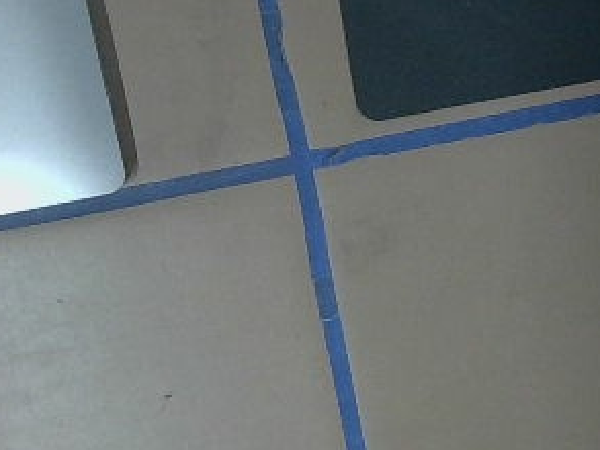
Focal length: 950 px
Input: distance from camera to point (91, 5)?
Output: roughly 0.463 m
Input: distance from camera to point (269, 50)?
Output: roughly 0.470 m
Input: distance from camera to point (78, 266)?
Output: roughly 0.488 m
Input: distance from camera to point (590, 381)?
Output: roughly 0.508 m
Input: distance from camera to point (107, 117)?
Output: roughly 0.470 m
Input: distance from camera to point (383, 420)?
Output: roughly 0.510 m
